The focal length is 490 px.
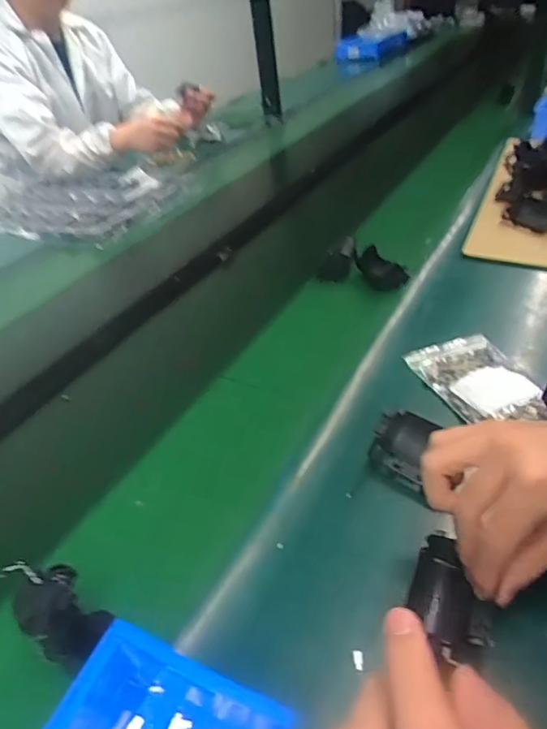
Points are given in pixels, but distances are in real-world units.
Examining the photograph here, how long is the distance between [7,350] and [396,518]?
534mm

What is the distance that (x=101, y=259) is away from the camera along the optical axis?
33.53 inches

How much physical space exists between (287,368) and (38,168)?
102.7cm

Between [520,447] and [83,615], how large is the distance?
31.8 centimetres

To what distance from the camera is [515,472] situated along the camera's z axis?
0.901ft

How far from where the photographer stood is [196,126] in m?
1.289

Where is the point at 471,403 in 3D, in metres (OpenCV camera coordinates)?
(0.183, 0.036, 0.455)

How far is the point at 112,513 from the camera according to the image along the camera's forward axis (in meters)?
0.420

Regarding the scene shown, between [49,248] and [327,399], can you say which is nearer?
[327,399]

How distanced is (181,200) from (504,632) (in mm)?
898

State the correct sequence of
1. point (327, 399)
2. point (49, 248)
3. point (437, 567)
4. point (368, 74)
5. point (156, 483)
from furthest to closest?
1. point (368, 74)
2. point (49, 248)
3. point (327, 399)
4. point (156, 483)
5. point (437, 567)

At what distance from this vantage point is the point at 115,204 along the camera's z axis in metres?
0.980

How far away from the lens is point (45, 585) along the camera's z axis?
308 millimetres

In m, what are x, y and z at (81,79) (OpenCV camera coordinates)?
(-0.509, -0.755, 1.305)

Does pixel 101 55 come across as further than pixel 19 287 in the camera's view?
Yes

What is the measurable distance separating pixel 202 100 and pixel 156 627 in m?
1.202

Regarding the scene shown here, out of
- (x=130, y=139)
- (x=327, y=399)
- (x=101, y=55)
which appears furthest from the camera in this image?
(x=101, y=55)

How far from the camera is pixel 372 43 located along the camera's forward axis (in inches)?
80.48

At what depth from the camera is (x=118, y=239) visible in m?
0.863

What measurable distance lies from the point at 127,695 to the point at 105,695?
0.48 inches

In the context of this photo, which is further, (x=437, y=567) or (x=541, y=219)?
(x=541, y=219)

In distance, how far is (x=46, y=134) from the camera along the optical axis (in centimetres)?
114.3

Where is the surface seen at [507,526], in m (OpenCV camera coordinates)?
(0.130, 0.090, 0.274)
